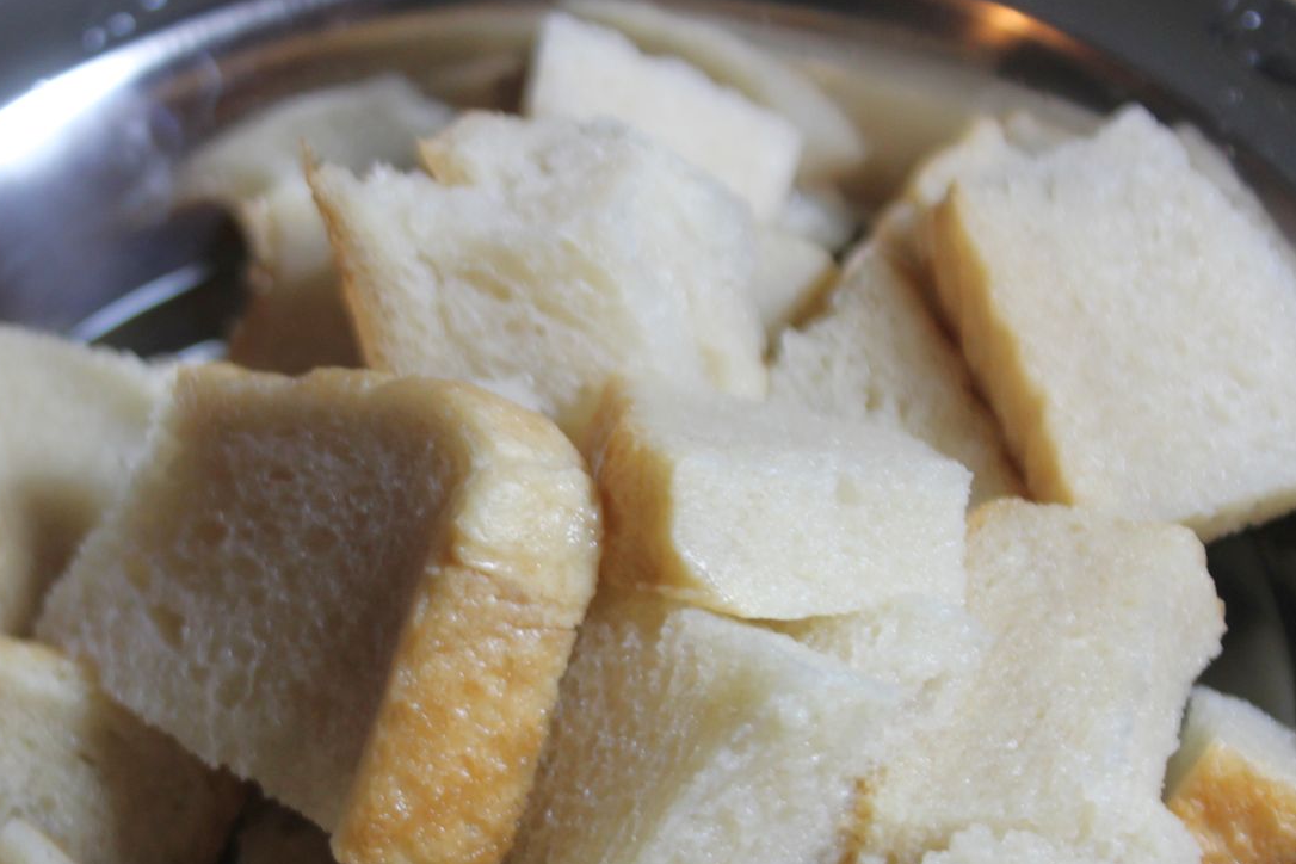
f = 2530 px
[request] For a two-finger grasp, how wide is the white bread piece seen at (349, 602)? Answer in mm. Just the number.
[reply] 45
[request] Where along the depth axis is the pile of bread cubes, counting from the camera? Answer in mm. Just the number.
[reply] 249
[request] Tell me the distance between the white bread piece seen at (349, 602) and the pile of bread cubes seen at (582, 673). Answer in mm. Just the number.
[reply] 26
